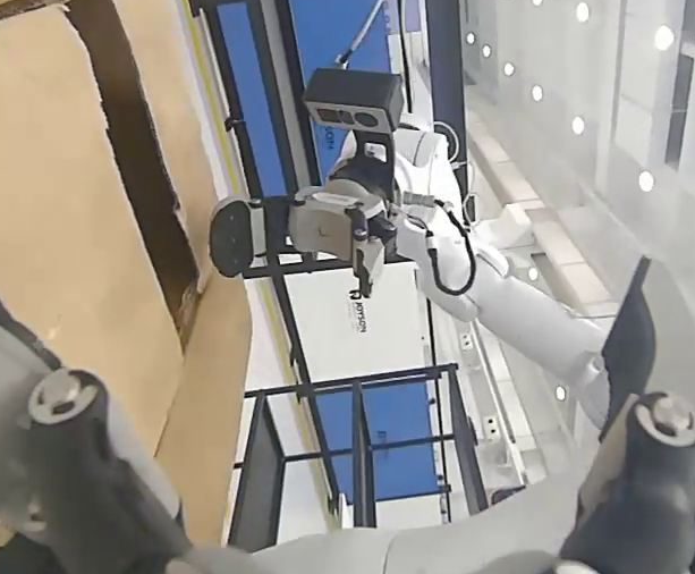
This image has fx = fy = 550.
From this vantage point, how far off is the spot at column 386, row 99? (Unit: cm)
37 cm.
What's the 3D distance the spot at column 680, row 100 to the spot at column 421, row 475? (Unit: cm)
419 cm.
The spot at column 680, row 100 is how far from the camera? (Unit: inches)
191 in.
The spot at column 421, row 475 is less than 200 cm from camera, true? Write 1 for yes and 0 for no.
0
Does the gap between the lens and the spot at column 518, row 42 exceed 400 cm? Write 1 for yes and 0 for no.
1
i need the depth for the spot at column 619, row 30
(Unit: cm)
493 cm.
